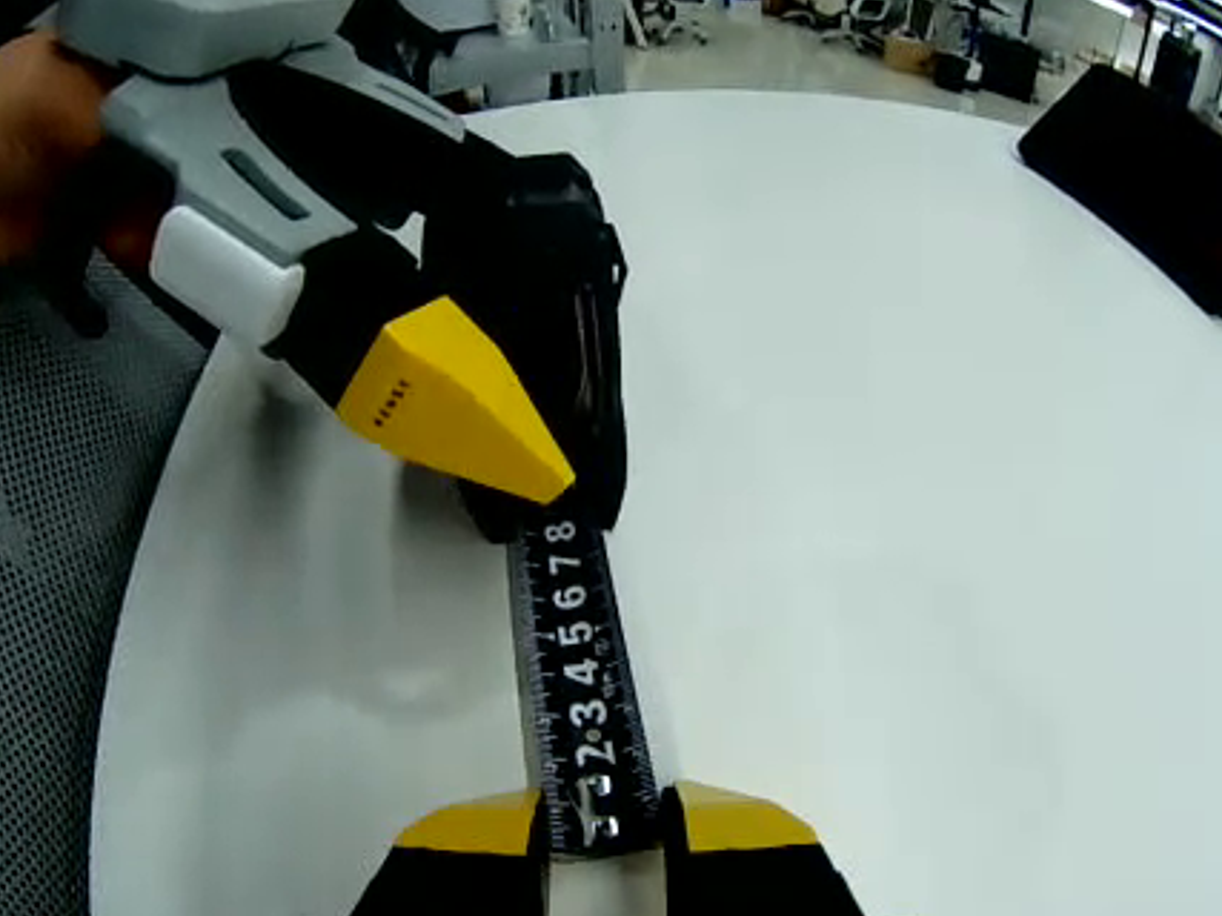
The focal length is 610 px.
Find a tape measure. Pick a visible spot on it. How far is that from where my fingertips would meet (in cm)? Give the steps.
Where the fingertips would meet: at (604, 782), depth ≈ 12.5 cm
Tape measure: at (579, 702), depth ≈ 12.5 cm
Ahead = object depth - fingertip depth = 12.5 - 12.5 = 0.0 cm
Right of the fingertips ≈ -0.5 cm
Down from the fingertips ≈ -2.0 cm
Total distance = √(ahead² + right² + down²) = √(0.0² + (-0.5)² + (-2.0)²) = 2.1 cm
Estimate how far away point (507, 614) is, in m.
0.154
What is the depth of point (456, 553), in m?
0.166
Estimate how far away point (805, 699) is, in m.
0.134
